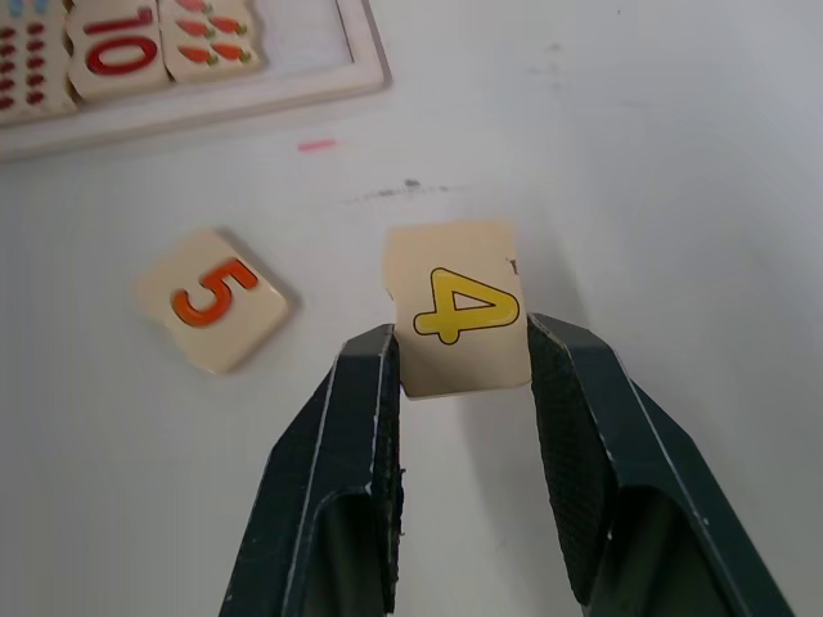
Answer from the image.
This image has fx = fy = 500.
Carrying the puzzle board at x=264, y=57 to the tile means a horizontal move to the right in the frame.
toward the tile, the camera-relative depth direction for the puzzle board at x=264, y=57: closer
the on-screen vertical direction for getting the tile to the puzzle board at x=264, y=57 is up
